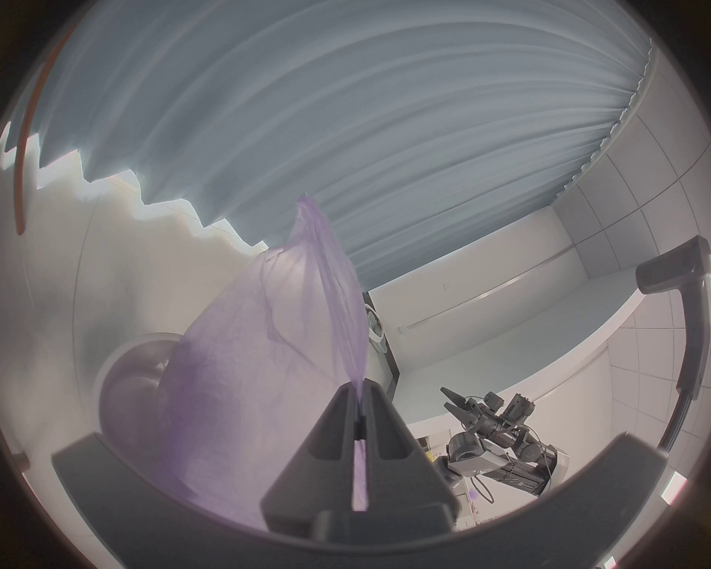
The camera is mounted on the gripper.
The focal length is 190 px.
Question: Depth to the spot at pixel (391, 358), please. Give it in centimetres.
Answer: About 207.8 centimetres.

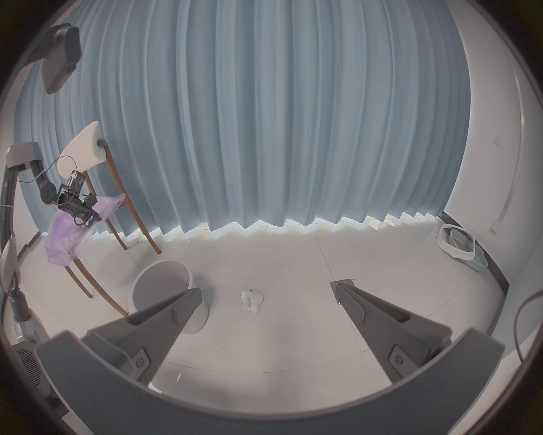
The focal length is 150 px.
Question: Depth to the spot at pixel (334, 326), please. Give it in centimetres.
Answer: About 45.5 centimetres.

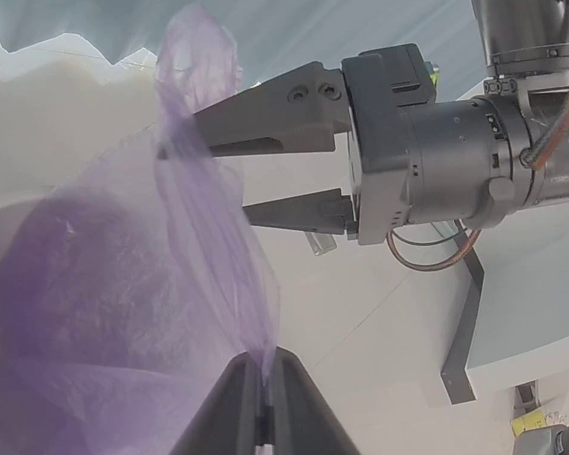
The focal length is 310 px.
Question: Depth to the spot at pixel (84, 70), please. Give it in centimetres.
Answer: About 53.1 centimetres.

